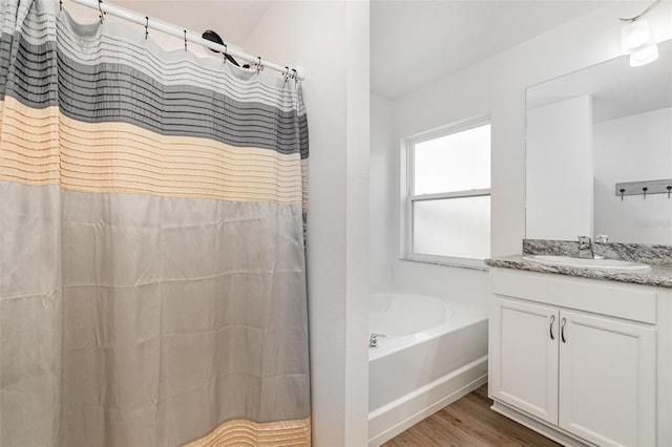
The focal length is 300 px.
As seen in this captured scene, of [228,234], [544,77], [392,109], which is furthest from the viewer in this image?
[392,109]

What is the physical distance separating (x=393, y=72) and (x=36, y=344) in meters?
2.73

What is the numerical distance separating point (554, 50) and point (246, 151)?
7.06 feet

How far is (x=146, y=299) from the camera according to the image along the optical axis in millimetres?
1072

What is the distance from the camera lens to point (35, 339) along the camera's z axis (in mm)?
870

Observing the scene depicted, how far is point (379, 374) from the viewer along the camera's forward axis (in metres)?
1.55

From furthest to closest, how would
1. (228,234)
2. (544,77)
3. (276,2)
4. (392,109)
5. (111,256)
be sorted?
(392,109)
(544,77)
(276,2)
(228,234)
(111,256)

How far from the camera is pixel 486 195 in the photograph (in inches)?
99.2

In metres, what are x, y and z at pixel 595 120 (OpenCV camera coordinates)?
(1.60, -0.64, 1.84)

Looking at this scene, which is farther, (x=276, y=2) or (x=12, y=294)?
(x=276, y=2)

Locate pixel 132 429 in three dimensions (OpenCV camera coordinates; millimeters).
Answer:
(-695, 705, 1023)

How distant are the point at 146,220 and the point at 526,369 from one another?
1.96 m

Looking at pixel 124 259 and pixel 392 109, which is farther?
pixel 392 109

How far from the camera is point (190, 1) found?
175 centimetres

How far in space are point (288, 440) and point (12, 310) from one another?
43.7 inches

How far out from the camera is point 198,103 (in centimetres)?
120

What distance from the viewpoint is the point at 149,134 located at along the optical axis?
1100 mm

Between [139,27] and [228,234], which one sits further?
[139,27]

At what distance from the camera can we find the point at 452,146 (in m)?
2.83

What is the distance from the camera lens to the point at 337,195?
1.29 meters

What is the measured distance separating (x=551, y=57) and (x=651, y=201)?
1106 mm

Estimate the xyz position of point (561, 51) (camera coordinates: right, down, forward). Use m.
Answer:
(1.49, -1.13, 1.98)

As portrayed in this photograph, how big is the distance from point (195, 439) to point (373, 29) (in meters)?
2.42
